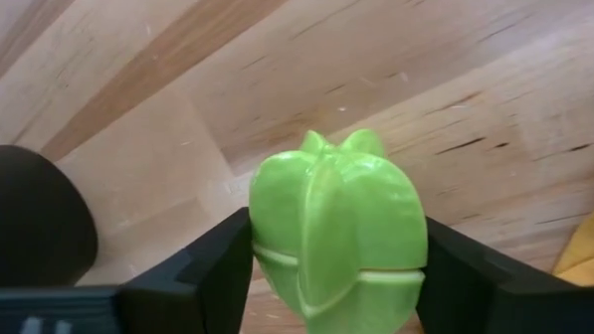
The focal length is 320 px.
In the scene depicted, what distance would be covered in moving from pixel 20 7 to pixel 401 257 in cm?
17.2

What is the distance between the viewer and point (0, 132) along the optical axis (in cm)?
16.0

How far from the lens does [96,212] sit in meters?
0.162

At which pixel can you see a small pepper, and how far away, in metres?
(337, 235), 0.082 metres

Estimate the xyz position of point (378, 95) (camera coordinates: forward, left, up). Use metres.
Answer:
(0.104, -0.026, 0.023)

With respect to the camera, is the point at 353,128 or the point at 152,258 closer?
the point at 353,128

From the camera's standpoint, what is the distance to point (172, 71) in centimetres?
12.1

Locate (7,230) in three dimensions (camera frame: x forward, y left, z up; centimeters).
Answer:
(12.6, 11.4, -2.5)

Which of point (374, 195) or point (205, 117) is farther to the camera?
point (205, 117)

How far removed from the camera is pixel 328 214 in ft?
0.264

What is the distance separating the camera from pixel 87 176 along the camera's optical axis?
154mm

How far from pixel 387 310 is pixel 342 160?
44 millimetres

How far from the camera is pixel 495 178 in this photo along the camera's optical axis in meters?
0.103

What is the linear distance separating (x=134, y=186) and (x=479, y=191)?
14.1 centimetres

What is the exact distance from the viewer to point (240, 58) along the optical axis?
0.368 feet

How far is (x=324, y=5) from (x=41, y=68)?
0.414 ft

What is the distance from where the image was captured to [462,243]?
77mm

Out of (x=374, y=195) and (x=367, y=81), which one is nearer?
(x=374, y=195)
